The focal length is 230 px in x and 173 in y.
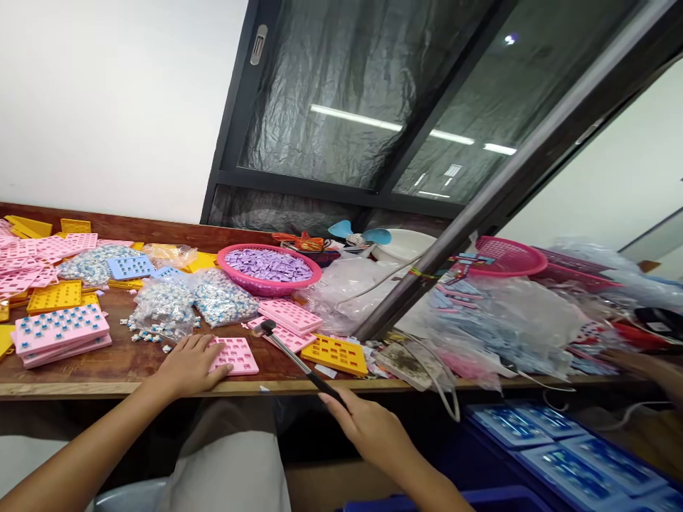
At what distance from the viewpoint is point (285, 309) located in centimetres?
63.9

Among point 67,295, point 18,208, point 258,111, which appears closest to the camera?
point 67,295

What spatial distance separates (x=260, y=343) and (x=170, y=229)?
635 millimetres

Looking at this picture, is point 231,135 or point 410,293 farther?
point 231,135

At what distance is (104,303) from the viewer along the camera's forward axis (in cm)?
37.5

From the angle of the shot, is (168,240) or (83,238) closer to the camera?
(83,238)

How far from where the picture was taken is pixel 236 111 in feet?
2.336

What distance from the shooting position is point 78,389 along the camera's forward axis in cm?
21.1

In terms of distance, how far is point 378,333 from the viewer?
71.5cm

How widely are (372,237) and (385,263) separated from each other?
15.4 cm

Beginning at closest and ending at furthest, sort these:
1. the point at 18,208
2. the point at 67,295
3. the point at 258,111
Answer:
the point at 67,295 < the point at 18,208 < the point at 258,111

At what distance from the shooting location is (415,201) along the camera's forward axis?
1380 millimetres

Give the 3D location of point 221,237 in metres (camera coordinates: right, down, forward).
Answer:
(-0.449, -0.105, 0.869)

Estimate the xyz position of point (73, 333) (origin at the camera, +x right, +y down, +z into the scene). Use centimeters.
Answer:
(-42.6, 18.7, 23.2)

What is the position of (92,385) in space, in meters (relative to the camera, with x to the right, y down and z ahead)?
(-0.360, 0.287, 0.226)

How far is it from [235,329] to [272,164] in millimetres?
870

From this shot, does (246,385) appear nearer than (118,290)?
Yes

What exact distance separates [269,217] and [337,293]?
1.933ft

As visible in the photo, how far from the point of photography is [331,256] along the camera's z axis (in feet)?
3.237

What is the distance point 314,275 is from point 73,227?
0.927 meters

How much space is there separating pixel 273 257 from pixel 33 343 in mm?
713

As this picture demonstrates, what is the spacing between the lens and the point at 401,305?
2.198 feet

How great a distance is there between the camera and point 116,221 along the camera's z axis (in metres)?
0.586
